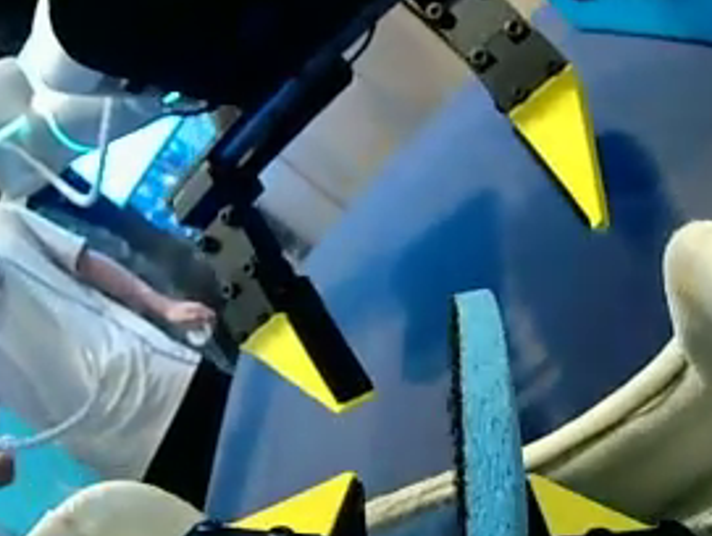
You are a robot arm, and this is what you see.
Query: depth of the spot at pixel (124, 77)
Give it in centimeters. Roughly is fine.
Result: around 15 centimeters
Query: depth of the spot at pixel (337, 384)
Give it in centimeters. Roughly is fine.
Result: around 16 centimeters
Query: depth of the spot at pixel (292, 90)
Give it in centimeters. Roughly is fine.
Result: around 17 centimeters
